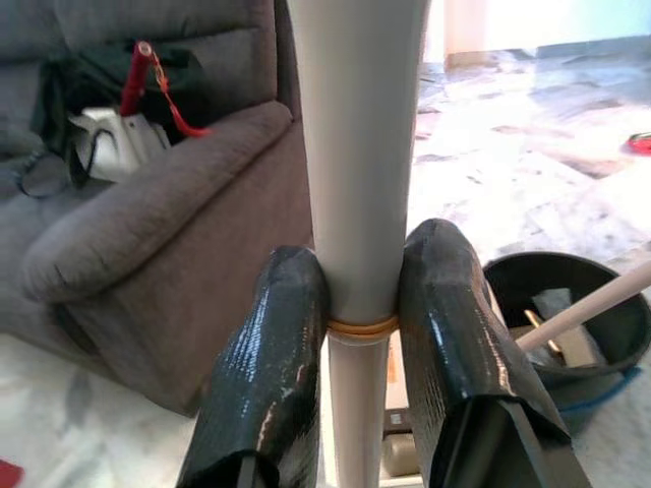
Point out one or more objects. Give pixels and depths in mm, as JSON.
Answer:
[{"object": "broom handle", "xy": [358, 153], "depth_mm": 73}, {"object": "red strap", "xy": [163, 84], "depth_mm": 815}]

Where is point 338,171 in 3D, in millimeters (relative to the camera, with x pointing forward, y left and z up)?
(76, -2, 13)

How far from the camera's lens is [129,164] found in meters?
0.963

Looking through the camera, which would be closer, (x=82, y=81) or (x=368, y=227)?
(x=368, y=227)

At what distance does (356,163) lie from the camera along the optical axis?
0.244 ft

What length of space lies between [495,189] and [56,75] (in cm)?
133.4

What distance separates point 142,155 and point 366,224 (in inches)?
39.41

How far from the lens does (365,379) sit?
0.112 m

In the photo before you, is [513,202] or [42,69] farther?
[513,202]

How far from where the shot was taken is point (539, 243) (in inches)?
47.07

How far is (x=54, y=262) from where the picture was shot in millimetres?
627

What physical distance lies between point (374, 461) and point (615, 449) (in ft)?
2.718

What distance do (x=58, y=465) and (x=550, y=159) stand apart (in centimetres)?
175.7

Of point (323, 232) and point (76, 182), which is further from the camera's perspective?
point (76, 182)

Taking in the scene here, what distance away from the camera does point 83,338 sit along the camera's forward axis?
836mm

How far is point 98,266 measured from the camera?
0.633 m

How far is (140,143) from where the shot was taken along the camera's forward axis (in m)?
0.954

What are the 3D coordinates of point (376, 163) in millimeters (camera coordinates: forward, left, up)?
(76, -9, 14)
